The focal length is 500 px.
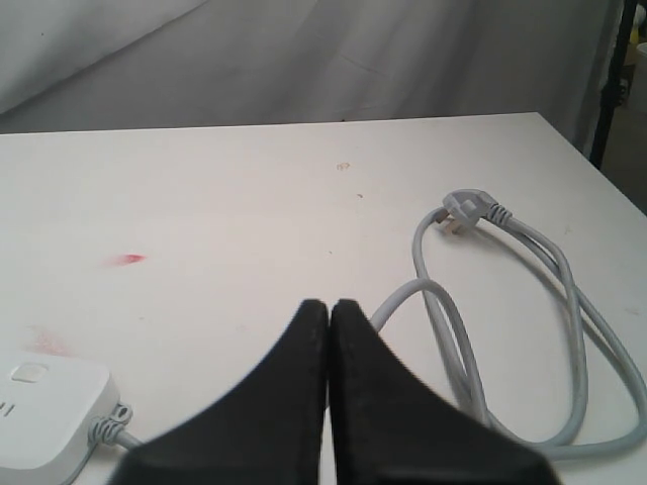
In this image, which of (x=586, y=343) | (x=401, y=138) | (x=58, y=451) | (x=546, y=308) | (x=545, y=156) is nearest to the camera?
(x=58, y=451)

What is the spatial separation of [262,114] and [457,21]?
390 millimetres

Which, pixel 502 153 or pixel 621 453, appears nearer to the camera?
pixel 621 453

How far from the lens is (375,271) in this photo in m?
0.421

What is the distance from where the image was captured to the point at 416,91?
3.120 feet

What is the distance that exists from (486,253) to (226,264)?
0.745 ft

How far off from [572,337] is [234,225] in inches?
11.89

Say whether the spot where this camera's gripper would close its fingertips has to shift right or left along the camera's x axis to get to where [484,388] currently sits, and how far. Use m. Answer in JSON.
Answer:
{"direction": "right", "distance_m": 0.103}

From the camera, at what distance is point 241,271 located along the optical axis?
42.5 centimetres

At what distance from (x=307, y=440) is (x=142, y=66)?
945 millimetres

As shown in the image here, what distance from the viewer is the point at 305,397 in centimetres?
7.4

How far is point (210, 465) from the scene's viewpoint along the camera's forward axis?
0.170ft

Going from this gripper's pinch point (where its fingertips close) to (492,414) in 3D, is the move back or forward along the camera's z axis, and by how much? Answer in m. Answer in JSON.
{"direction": "forward", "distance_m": 0.185}

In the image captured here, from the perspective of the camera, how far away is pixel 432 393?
0.076m

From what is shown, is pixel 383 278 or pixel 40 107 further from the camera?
pixel 40 107

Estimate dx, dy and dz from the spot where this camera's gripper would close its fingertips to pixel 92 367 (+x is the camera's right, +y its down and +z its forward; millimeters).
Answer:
(-141, 54, 187)

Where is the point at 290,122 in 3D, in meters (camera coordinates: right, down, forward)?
(-0.060, -0.195, 0.972)

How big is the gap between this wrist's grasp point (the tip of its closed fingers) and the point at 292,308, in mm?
269

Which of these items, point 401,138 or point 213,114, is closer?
point 401,138

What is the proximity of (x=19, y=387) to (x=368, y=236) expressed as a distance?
28.9 centimetres

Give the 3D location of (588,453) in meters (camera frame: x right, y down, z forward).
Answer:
(0.149, 0.128, 0.280)

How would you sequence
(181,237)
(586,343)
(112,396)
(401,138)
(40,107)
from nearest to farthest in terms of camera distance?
(112,396) → (586,343) → (181,237) → (401,138) → (40,107)

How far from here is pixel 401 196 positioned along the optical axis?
0.522 metres

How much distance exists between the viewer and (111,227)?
48.4 centimetres

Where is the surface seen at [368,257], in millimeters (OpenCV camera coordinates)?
(41, 30, 438)

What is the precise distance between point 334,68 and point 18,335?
70.8 centimetres

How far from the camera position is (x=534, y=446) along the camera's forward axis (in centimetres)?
28.6
